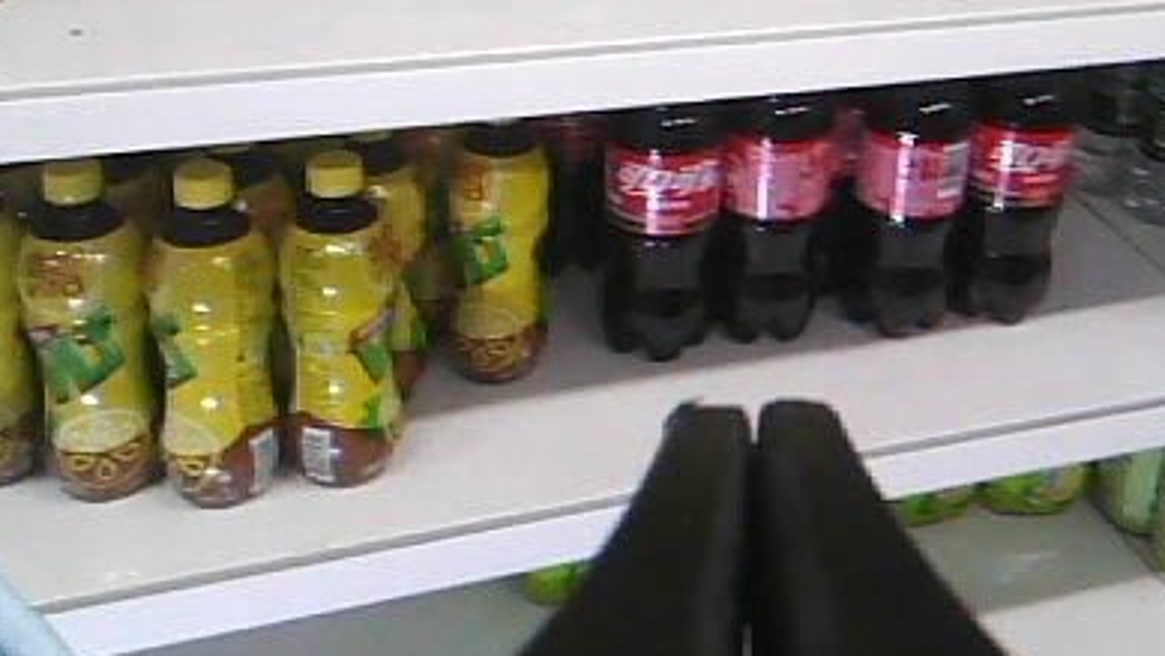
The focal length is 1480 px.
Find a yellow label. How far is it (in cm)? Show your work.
Pixel: (336, 280)
Endpoints: (290, 333), (388, 328)
Size in the image = sqrt((388 - 290)**2 + (333 - 328)**2) = 98 px
Actual size ~ 5.4 cm
Depth = focal length * actual size / size in the image = 1480 * 5.4 / 98 = 81.6 cm
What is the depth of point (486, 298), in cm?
95.4
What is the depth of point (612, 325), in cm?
102.1
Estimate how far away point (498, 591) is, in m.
1.16
